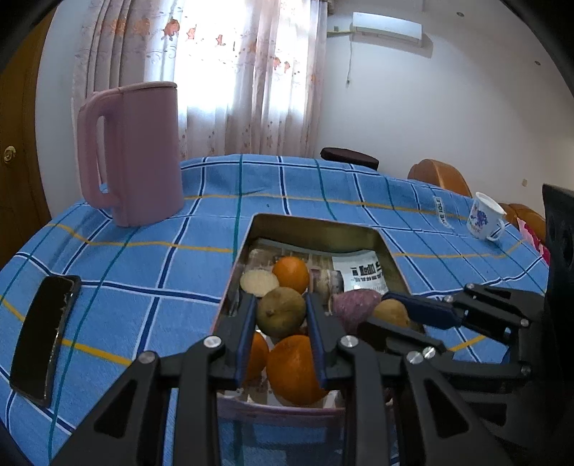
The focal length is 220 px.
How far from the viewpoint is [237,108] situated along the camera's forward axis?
45.33 inches

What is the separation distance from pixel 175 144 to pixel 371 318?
1.112 feet

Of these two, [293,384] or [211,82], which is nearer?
[293,384]

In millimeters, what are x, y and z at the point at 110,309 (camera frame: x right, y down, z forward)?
(-160, 61, 154)

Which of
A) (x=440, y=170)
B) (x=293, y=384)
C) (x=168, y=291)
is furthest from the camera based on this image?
(x=440, y=170)

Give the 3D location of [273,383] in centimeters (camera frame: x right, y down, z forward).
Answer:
(-0.4, 7.9, 10.7)

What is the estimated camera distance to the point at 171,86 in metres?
0.221

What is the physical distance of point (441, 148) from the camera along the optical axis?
1802 millimetres

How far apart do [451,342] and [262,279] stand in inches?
8.06

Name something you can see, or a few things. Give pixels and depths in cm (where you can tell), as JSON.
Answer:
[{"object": "black phone", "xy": [45, 337]}, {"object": "round brown-green fruit", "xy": [281, 316], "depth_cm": 10.3}, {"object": "large orange", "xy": [292, 369], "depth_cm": 10.7}, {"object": "rectangular gold-lined metal tin", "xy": [318, 224], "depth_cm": 24.6}, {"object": "blue checked tablecloth", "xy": [144, 258], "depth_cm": 21.9}, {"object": "purple sweet potato", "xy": [353, 305], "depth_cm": 14.3}]

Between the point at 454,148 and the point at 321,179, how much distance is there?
249.2 centimetres

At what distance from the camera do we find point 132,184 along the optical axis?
0.814 ft

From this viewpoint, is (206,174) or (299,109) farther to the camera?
(299,109)

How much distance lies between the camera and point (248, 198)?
14.72 inches

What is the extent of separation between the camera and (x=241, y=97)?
1.112 m

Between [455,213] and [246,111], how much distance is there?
1245 mm

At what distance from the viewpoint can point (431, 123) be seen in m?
1.720

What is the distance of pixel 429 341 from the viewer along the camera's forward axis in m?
0.085
